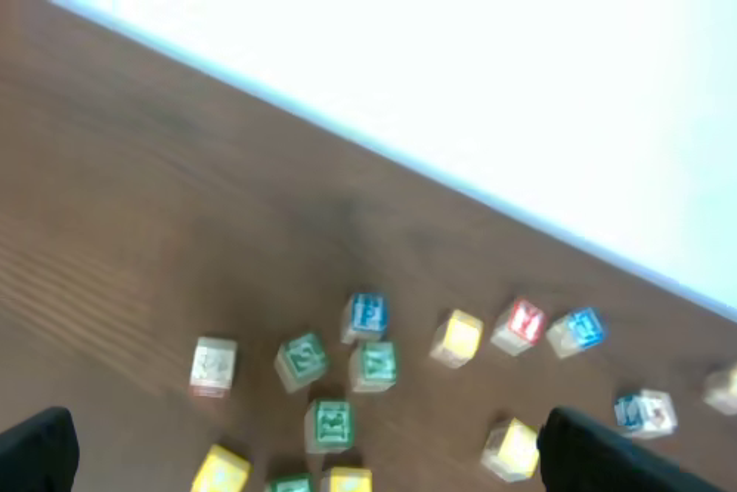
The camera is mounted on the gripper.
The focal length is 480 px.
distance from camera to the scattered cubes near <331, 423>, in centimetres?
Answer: 36.3 centimetres
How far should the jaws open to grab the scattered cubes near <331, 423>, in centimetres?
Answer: 3.6 centimetres
